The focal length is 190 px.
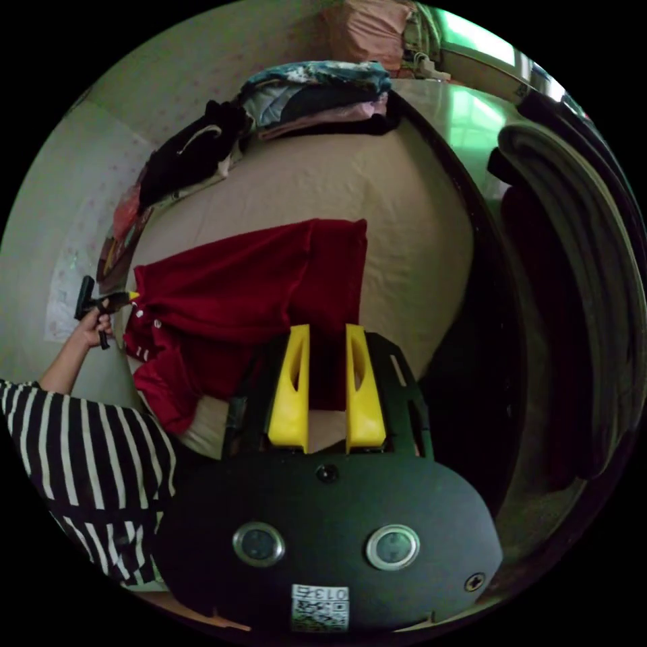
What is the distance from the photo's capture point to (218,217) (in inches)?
13.57

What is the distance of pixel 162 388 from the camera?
0.261m

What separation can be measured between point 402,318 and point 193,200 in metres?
0.635

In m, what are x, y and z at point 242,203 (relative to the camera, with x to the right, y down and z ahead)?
(-0.176, -0.266, 0.325)

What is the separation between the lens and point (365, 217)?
0.804 feet

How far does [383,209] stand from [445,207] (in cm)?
9.6

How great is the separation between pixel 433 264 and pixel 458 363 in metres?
0.127

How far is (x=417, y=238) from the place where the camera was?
8.71 inches

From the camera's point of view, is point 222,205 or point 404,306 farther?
point 222,205

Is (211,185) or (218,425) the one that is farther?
(211,185)

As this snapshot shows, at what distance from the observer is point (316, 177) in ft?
0.921

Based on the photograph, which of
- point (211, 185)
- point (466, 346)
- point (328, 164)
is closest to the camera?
point (466, 346)

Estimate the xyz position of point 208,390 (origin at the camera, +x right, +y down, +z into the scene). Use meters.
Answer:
(-0.201, 0.103, 0.278)

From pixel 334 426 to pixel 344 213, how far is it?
0.300 m

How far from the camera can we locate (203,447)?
11.38 inches

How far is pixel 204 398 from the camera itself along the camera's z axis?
294 millimetres

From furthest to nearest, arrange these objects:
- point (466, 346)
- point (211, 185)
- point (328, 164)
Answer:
point (211, 185)
point (328, 164)
point (466, 346)

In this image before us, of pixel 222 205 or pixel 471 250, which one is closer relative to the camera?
pixel 471 250

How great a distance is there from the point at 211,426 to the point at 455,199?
0.560m

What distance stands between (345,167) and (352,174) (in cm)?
2.6

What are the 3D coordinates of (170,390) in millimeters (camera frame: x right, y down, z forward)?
(-286, 111, 267)

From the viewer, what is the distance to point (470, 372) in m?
0.186

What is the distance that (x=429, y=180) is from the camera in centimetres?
22.3
